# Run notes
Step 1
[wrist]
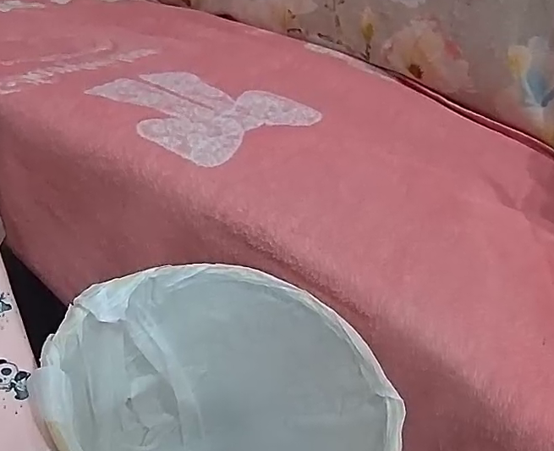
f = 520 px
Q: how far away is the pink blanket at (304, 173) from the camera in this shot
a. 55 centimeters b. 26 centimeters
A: a. 55 centimeters
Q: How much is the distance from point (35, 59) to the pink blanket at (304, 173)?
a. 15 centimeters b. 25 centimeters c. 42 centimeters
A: c. 42 centimeters
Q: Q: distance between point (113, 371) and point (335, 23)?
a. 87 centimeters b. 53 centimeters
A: a. 87 centimeters
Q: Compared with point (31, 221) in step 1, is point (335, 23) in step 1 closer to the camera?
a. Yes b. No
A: b. No
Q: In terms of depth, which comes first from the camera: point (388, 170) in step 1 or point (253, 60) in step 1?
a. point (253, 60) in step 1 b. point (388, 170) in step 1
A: b. point (388, 170) in step 1
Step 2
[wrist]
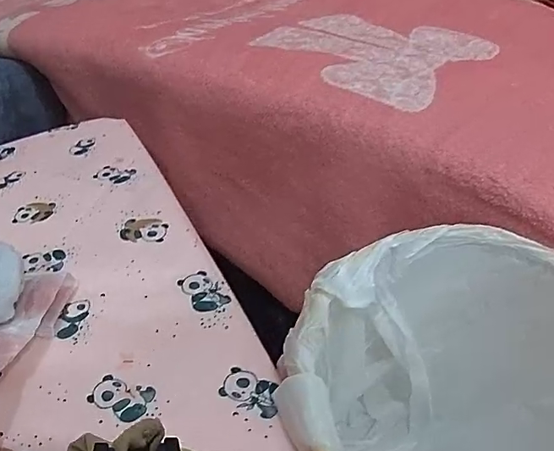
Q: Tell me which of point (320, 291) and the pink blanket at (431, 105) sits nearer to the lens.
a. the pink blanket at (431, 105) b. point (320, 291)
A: b. point (320, 291)
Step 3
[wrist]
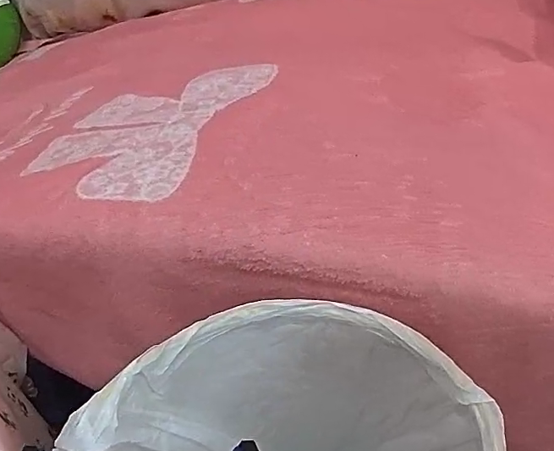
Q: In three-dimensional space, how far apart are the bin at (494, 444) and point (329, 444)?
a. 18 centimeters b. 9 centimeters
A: a. 18 centimeters
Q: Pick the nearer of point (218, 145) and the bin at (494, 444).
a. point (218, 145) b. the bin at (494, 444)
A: b. the bin at (494, 444)
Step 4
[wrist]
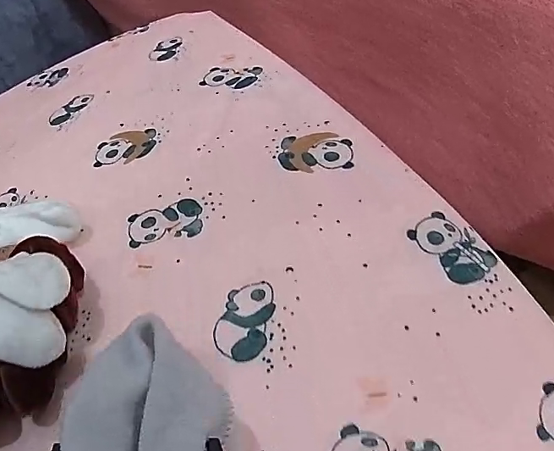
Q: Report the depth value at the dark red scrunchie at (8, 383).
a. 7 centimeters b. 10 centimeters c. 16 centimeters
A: c. 16 centimeters
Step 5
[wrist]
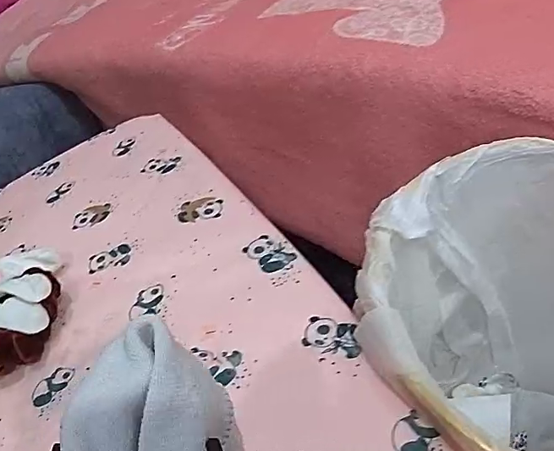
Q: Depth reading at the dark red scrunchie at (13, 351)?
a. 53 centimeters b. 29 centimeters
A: b. 29 centimeters
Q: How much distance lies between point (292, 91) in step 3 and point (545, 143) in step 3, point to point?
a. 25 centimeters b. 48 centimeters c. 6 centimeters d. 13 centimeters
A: a. 25 centimeters
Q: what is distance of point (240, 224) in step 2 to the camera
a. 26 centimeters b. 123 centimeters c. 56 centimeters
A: c. 56 centimeters
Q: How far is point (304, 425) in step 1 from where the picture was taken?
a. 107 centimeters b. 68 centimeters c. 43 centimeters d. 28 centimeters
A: c. 43 centimeters
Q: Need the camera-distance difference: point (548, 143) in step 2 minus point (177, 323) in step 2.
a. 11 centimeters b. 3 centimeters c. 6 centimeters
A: a. 11 centimeters
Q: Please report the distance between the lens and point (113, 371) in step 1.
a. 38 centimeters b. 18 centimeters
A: a. 38 centimeters
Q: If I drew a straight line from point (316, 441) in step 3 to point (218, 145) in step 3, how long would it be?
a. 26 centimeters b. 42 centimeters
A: a. 26 centimeters
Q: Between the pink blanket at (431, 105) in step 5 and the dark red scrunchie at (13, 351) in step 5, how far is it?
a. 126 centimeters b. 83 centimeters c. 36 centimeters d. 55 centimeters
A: c. 36 centimeters
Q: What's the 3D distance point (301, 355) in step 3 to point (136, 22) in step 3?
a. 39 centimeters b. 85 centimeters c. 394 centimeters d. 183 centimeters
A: b. 85 centimeters
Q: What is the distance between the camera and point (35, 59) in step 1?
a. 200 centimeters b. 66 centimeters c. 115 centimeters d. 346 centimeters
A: b. 66 centimeters
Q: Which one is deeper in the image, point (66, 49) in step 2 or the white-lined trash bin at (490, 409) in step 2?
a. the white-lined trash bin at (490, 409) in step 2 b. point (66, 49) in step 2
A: b. point (66, 49) in step 2
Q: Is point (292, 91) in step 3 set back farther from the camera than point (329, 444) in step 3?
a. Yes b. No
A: a. Yes
